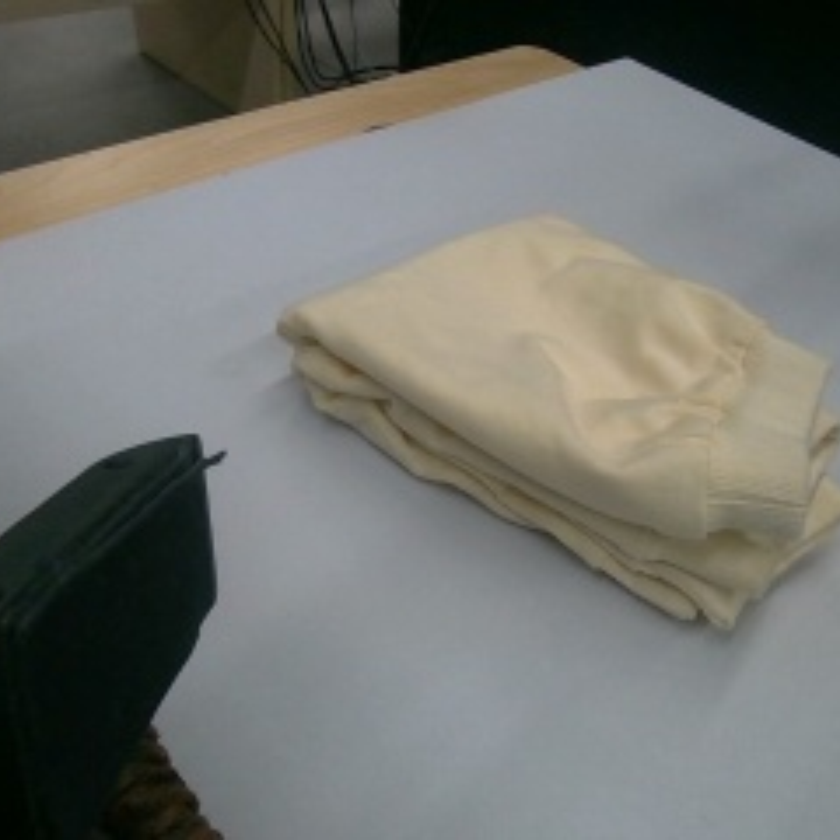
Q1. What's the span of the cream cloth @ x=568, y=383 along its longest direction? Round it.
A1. around 8in

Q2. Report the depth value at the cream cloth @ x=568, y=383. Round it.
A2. around 11in

